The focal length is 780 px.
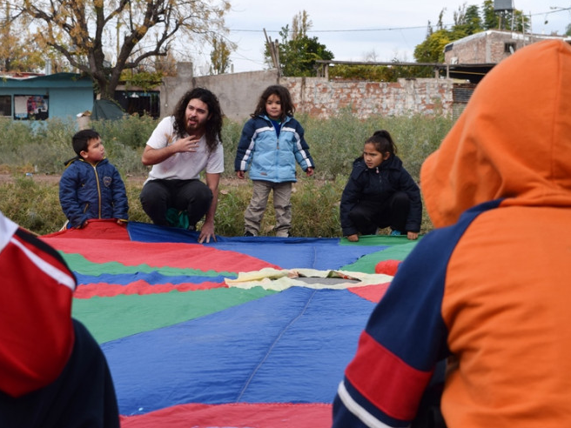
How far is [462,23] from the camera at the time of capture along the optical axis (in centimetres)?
4082

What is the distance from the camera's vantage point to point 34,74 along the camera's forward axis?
2648 cm

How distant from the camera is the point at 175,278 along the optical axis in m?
4.29

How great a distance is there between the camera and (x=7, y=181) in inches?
374

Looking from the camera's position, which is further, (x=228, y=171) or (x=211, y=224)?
(x=228, y=171)

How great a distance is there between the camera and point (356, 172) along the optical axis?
624 centimetres

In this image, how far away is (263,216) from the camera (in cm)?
723

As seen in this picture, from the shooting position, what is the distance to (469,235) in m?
1.18

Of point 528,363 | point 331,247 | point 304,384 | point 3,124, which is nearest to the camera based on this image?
point 528,363

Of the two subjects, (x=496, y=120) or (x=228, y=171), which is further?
(x=228, y=171)

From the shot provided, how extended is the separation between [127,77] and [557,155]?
22.6m

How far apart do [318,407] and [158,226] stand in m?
3.67

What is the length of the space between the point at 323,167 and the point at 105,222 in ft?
14.3

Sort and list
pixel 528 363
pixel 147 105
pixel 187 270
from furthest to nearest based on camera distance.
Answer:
pixel 147 105 > pixel 187 270 > pixel 528 363

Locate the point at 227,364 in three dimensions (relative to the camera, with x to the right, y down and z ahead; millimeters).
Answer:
(-198, 515, 2659)

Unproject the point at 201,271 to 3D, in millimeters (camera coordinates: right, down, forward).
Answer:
(-501, 345, 4631)

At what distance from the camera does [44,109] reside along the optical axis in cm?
2405

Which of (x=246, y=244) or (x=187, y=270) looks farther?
(x=246, y=244)

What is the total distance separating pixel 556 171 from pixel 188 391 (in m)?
1.55

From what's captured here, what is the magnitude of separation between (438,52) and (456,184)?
35.7 m

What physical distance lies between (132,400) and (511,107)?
61.6 inches

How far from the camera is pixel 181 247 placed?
522cm

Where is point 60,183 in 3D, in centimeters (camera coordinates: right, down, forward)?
(-174, -23, 597)
